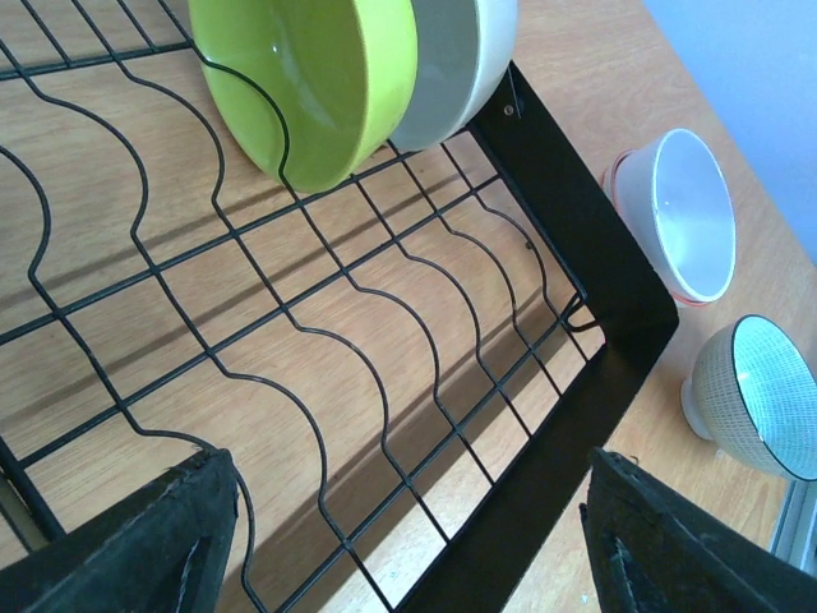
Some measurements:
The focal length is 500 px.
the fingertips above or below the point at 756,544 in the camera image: above
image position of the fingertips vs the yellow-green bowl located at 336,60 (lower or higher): lower
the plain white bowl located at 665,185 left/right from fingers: right by 18 cm
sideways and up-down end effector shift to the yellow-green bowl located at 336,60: left by 3 cm, up by 7 cm
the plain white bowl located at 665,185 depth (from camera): 35 cm
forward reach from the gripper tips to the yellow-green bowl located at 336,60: 18 cm
